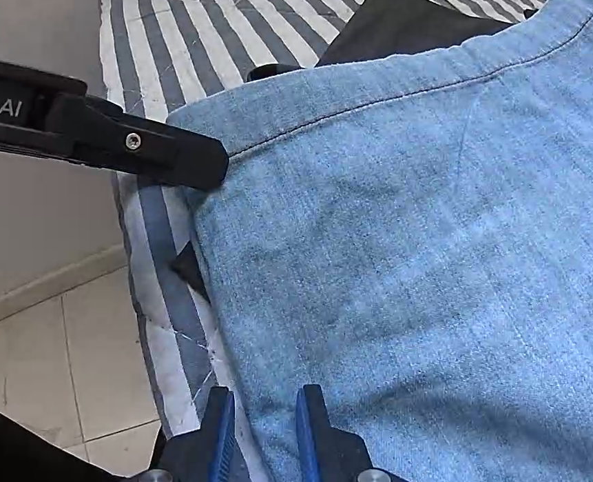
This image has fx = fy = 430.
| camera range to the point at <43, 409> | 61.3cm |
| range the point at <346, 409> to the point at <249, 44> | 20.8cm |
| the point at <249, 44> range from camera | 23.4cm |
